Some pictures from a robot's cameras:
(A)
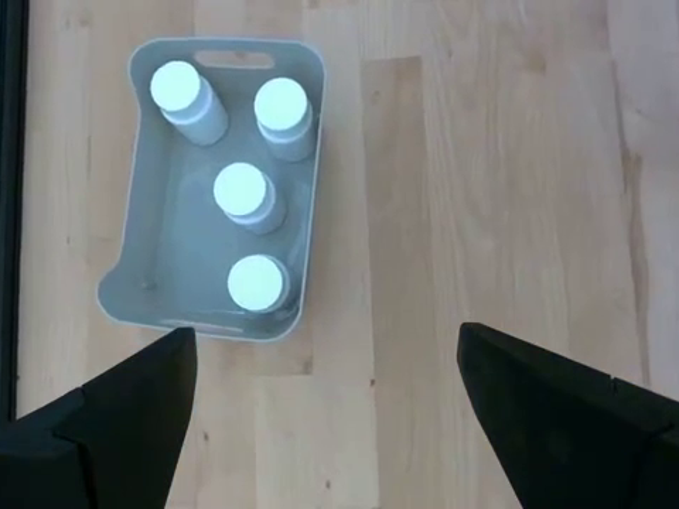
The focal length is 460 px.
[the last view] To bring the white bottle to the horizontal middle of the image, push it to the right.
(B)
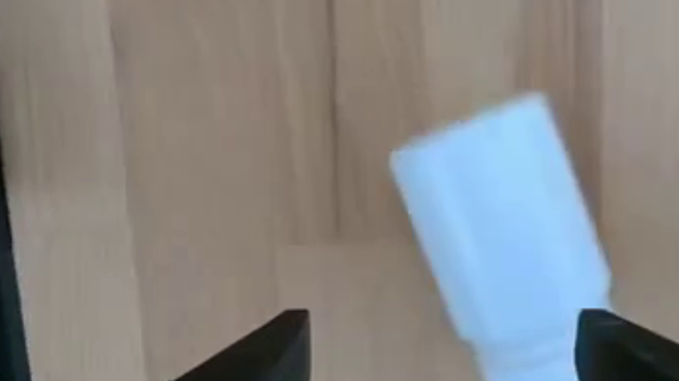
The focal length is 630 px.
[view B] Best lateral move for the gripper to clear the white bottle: left.
